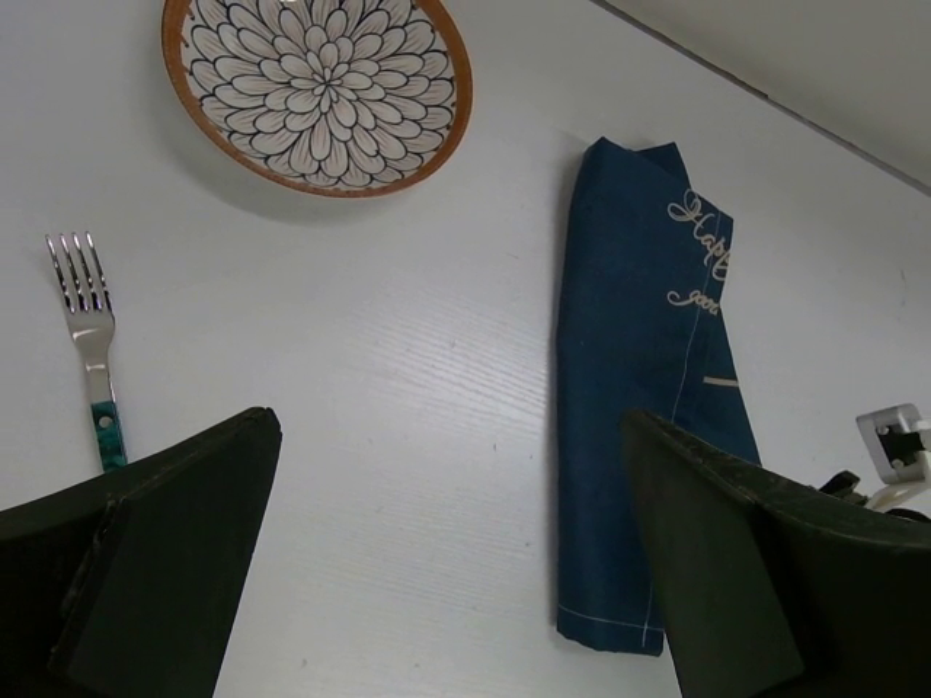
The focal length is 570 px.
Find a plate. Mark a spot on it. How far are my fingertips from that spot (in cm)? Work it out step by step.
Where the fingertips would meet: pixel (447, 419), depth ~ 14.9 cm
Plate: pixel (338, 98), depth ~ 41.1 cm
Forward = object depth - fingertip depth = 41.1 - 14.9 = 26.2 cm
Right of the fingertips ~ -9.0 cm
Down from the fingertips ~ -20.4 cm
Distance = sqrt(forward**2 + right**2 + down**2) = sqrt(26.2**2 + (-9.0)**2 + (-20.4)**2) = 34.4 cm
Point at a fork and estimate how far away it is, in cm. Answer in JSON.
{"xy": [89, 309], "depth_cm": 33.5}
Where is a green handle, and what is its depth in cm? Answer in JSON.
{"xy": [108, 429], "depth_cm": 32.2}
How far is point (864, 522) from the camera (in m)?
0.07
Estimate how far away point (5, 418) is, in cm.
31.4
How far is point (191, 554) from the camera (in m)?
0.10
